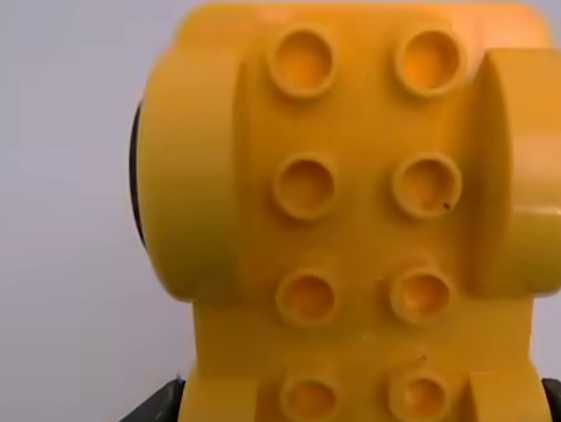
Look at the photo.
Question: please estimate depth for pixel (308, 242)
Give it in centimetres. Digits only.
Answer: 7.6

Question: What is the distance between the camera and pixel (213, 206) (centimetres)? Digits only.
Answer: 6.7

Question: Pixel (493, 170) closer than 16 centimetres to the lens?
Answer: Yes.

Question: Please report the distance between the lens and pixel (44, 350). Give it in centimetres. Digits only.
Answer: 23.3

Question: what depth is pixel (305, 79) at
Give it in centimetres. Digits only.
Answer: 7.2

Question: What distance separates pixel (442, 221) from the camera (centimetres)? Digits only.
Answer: 7.3

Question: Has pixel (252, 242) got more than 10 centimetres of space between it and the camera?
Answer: No.

